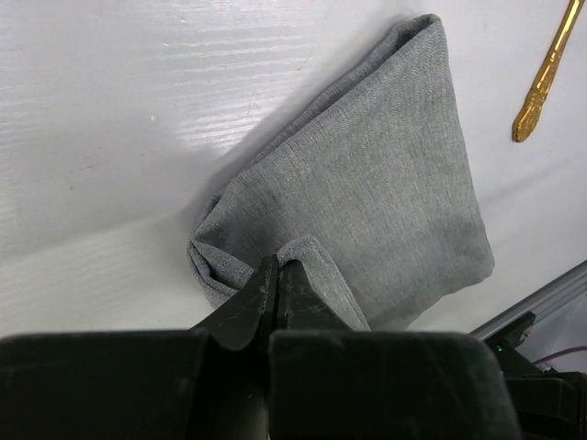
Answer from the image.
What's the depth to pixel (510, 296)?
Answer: Looks like 0.471 m.
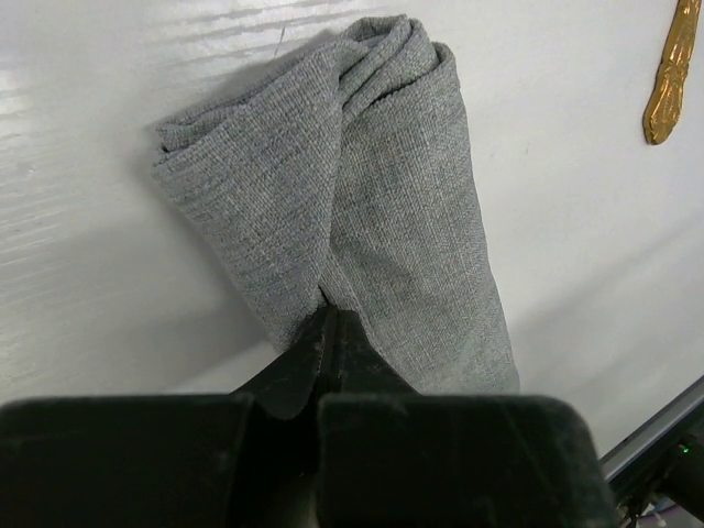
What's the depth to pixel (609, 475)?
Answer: Looks like 0.369 m.
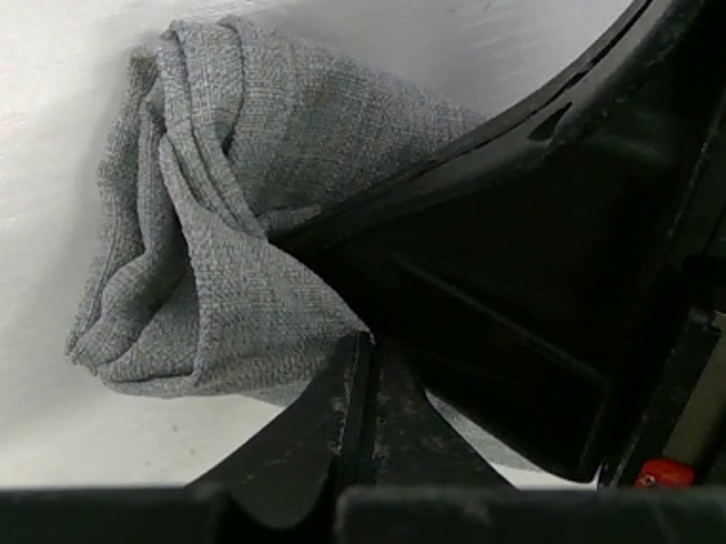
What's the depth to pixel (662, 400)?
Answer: Looks like 0.106 m.
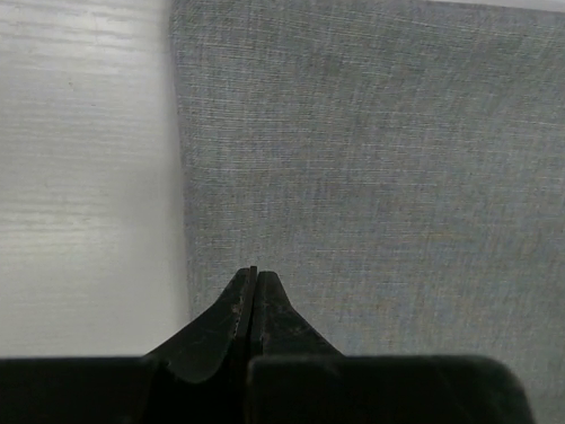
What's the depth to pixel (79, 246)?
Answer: Looks like 0.186 m.
